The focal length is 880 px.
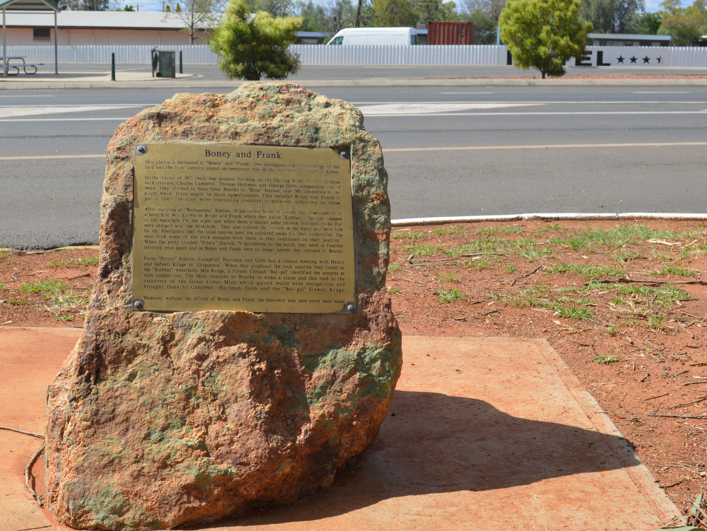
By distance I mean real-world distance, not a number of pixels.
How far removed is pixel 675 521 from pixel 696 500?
0.20 metres

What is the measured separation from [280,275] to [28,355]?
189 cm

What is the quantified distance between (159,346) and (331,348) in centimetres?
61

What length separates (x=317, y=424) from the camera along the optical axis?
3.07m

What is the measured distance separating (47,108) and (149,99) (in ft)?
11.6

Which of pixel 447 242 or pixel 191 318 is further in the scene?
pixel 447 242

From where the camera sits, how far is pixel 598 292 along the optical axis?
215 inches

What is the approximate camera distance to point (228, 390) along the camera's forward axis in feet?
9.82

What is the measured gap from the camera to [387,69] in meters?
39.7

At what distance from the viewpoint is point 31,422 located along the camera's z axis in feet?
12.0

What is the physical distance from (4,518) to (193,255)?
109 cm

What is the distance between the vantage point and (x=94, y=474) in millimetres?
2924

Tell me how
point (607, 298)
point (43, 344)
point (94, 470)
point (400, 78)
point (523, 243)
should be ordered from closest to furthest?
point (94, 470) < point (43, 344) < point (607, 298) < point (523, 243) < point (400, 78)

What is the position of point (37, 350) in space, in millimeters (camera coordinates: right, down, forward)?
(-1631, 438, 4452)

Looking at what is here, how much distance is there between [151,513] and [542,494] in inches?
54.2

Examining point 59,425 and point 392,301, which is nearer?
point 59,425

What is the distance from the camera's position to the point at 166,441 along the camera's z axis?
2.96 metres

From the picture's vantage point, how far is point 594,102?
19.7 m

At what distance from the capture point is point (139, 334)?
301cm

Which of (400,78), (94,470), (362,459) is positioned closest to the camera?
(94,470)

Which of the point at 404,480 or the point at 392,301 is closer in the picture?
the point at 404,480

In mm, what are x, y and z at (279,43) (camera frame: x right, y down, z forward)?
(-2196, -6589, 25799)

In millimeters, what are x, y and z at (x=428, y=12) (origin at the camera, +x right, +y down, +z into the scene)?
(6811, -22834, 79147)
